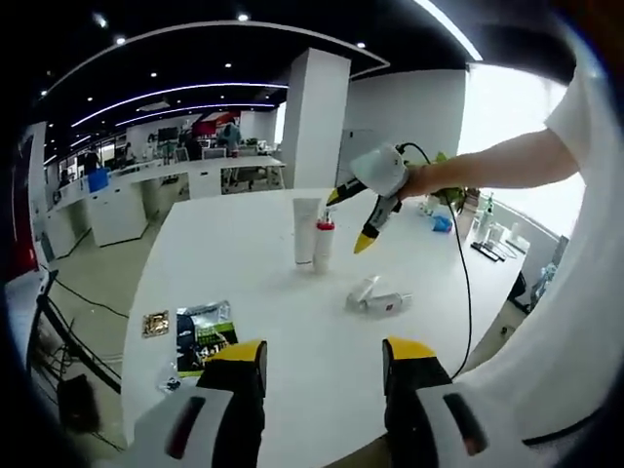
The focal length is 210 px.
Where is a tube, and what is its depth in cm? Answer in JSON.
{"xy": [304, 207], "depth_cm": 43.8}
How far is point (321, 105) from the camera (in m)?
2.359
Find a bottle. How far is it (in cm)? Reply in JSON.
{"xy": [326, 226], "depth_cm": 46.1}
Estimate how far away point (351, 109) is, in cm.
323.1
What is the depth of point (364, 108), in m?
2.976
